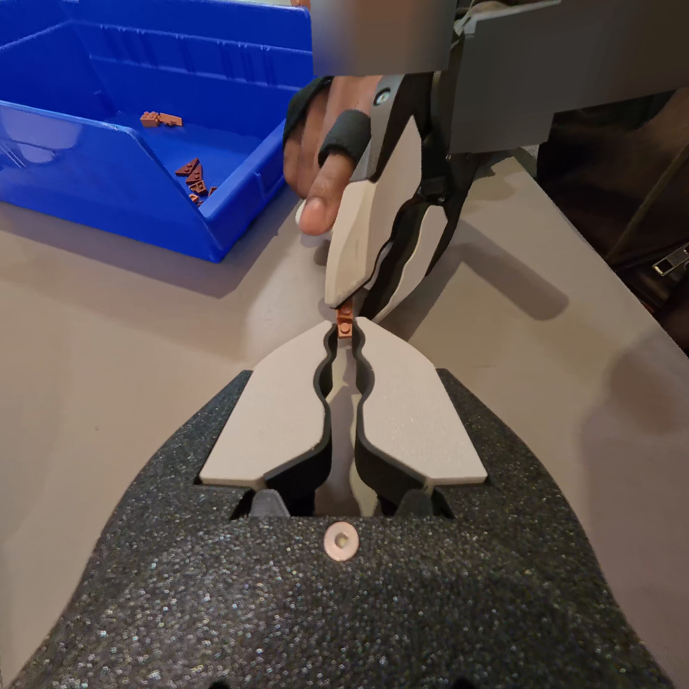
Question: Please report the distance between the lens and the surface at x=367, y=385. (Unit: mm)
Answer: Around 98 millimeters

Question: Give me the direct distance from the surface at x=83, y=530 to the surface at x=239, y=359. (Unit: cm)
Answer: Around 11.5 centimeters

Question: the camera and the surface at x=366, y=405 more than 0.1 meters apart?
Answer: No

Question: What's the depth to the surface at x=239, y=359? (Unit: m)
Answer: Around 0.194 meters

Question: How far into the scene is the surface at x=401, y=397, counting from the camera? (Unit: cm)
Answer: Around 8.4 centimeters

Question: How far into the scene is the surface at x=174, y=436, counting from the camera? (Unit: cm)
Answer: Around 7.3 centimeters

